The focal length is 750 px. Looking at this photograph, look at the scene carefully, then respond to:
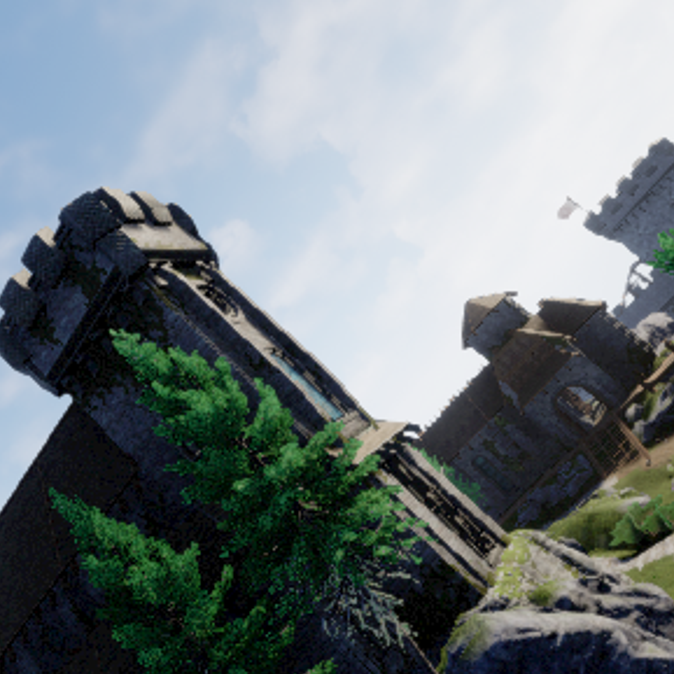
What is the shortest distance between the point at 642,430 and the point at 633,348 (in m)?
9.53

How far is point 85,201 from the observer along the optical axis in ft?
89.0

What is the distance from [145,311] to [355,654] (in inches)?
549

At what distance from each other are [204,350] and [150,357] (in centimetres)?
551

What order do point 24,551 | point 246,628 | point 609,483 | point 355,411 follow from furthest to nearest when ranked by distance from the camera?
point 609,483, point 24,551, point 355,411, point 246,628

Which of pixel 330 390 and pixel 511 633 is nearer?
pixel 511 633

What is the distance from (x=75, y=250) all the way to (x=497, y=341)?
44647 mm

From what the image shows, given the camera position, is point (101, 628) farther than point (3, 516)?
No

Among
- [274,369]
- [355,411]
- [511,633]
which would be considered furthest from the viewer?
[355,411]

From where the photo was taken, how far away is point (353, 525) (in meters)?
19.5

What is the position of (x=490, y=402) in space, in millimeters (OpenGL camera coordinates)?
(12309, -5687, -65964)

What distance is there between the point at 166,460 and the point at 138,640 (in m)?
8.68

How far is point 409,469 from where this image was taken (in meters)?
28.5

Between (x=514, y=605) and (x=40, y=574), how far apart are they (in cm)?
1946

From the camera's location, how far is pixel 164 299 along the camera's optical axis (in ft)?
89.4

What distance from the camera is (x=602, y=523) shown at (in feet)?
130

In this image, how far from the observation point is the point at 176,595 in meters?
20.4

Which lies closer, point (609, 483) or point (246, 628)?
point (246, 628)

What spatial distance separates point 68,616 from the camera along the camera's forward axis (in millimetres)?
29791

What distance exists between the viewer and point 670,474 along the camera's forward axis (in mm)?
49119

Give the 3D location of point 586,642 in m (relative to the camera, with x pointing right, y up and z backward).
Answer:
(5.94, -7.60, -19.44)

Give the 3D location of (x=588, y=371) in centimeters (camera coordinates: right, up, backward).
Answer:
(1836, -281, -6036)

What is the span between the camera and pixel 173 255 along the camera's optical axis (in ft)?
97.3
